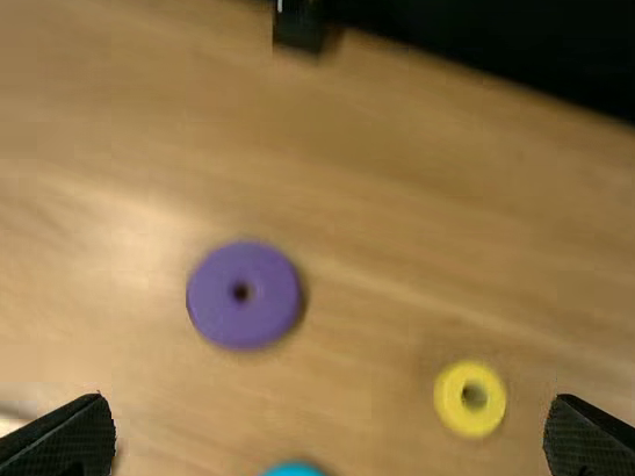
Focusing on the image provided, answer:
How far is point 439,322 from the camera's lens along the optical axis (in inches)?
12.81

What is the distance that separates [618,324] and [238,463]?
11.75 inches

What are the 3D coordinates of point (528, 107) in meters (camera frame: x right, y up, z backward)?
(0.197, 0.122, -0.418)

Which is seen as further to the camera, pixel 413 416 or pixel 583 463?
pixel 413 416

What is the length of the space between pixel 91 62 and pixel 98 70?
1.1 centimetres

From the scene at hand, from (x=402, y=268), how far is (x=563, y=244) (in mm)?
141

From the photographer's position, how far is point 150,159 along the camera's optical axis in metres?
0.35

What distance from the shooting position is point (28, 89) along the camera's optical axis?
369 mm

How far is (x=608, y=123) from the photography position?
422 mm

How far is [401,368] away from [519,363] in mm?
89

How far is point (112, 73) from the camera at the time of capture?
1.258ft

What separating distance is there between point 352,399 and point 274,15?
32.1 centimetres

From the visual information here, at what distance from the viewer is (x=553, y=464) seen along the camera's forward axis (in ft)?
0.29

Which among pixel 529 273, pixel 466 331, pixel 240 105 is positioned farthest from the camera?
pixel 240 105

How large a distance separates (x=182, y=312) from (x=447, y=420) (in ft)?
0.62

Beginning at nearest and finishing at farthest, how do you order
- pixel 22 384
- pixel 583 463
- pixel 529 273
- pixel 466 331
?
pixel 583 463
pixel 22 384
pixel 466 331
pixel 529 273

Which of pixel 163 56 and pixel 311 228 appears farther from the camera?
pixel 163 56

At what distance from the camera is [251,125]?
1.235 ft

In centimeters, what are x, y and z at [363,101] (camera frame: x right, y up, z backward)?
(4.1, 12.0, -39.9)

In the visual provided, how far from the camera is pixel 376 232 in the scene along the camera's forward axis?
349 mm

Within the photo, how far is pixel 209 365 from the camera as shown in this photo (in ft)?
0.97

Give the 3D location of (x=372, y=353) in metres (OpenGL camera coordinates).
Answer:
(0.038, -0.081, -0.311)

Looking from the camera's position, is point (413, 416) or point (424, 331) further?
point (424, 331)
